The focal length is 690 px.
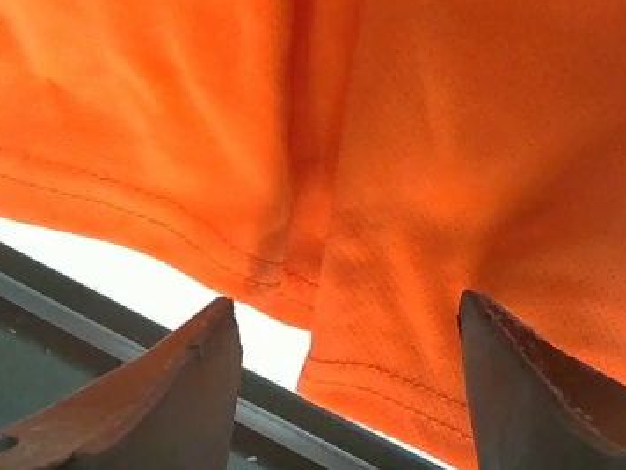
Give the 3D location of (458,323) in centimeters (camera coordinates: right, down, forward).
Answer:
(3.3, 2.0, 15.2)

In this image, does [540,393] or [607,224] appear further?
[607,224]

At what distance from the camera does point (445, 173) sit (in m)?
0.14

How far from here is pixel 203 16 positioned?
140mm

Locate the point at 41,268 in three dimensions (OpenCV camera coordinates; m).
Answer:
(-0.086, 0.011, 0.224)

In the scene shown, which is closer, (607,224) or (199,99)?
(607,224)

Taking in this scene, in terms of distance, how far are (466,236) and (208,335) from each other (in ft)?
0.19

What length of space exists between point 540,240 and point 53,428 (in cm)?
9.4

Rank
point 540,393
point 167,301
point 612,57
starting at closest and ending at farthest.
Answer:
point 540,393 → point 612,57 → point 167,301

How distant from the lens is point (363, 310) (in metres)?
0.16

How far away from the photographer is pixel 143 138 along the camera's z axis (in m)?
0.16

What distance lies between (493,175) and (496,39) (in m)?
0.03

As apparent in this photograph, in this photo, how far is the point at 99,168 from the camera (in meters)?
0.17

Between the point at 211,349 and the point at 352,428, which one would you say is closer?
the point at 211,349

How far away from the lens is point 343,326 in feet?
0.53

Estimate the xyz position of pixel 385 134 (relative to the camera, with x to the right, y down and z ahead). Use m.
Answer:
(0.015, -0.020, 0.137)

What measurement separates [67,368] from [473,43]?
18.5cm

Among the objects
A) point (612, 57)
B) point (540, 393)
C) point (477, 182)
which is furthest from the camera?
point (477, 182)

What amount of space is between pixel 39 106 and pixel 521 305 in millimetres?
125

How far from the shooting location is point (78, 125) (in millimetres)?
171

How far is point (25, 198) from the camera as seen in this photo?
184 millimetres

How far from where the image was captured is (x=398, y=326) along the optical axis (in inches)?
6.19

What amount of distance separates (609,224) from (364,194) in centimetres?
4.9
